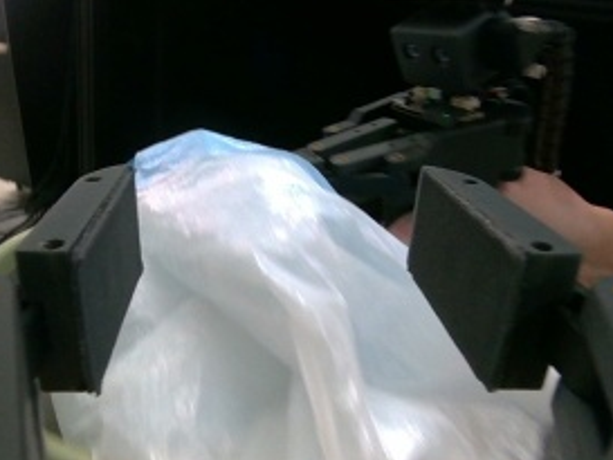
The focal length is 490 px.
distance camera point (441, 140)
221 millimetres, roughly.
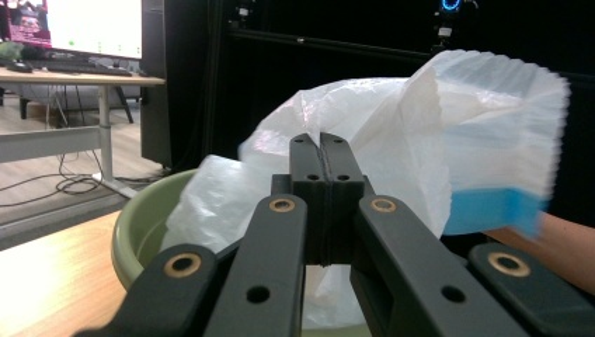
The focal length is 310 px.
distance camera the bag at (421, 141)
128 millimetres, roughly.
